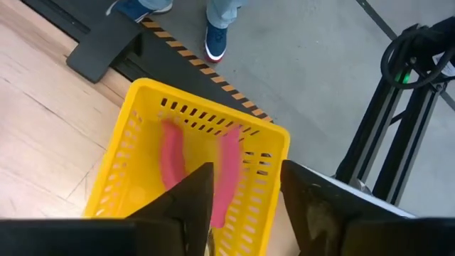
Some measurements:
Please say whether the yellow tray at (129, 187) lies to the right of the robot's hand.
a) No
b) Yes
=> a
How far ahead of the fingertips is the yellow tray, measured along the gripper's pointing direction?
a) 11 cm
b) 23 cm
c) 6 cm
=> c
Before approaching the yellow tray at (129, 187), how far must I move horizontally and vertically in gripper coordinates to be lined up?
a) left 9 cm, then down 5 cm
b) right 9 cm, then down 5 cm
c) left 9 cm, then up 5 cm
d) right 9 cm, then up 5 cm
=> a
